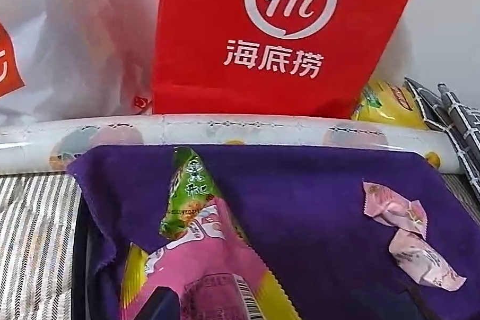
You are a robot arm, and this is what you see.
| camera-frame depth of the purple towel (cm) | 28.1 |
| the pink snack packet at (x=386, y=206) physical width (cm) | 2.9 |
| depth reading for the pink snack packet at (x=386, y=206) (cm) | 27.8 |
